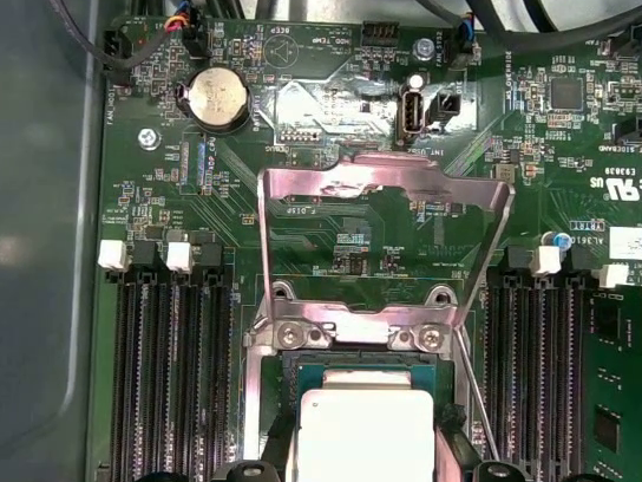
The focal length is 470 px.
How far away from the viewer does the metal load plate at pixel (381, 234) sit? around 162 millimeters
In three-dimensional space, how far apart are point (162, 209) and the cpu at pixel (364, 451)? around 103 millimeters
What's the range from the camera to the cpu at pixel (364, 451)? around 142 millimeters
